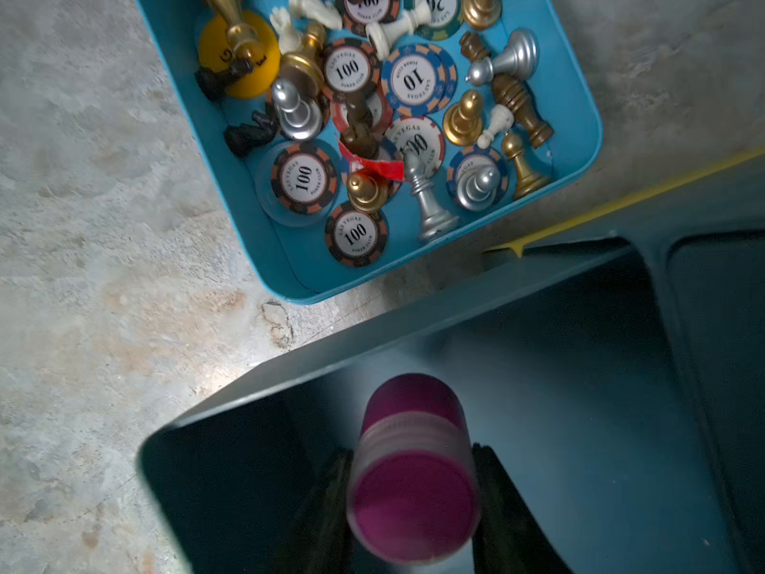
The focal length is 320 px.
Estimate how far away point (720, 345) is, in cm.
6.0
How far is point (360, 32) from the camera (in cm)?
19.6
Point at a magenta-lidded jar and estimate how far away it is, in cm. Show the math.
Position in the image: (423, 467)
Edge pixels: (351, 469), (474, 469)
Span in the image = 474 - 351 = 123 px
True span ≈ 2.5 cm
Distance = focal length × true span / span in the image = 320 × 2.5 / 123 = 6.5 cm
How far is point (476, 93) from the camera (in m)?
0.189
